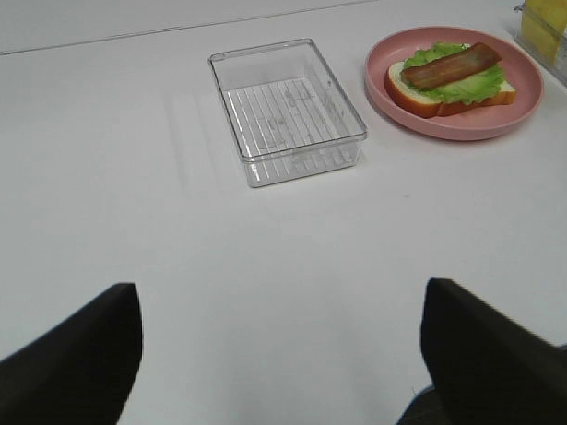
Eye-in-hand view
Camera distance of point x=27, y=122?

53.8 cm

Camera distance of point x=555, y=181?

47.8 cm

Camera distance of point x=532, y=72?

54.9 cm

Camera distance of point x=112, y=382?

10.3 cm

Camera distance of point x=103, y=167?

49.3 cm

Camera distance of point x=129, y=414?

33.8 cm

